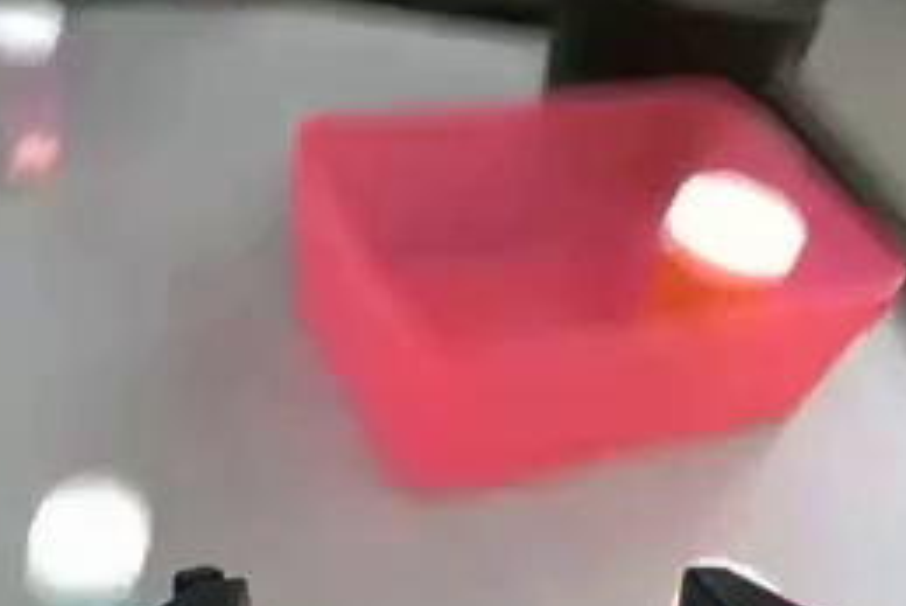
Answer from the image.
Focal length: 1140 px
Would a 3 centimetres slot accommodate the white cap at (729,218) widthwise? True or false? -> False.
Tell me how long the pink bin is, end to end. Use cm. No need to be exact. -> 20 centimetres.
